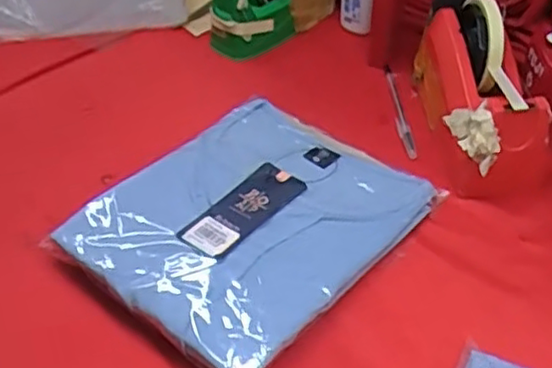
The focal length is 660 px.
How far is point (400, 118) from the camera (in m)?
0.670
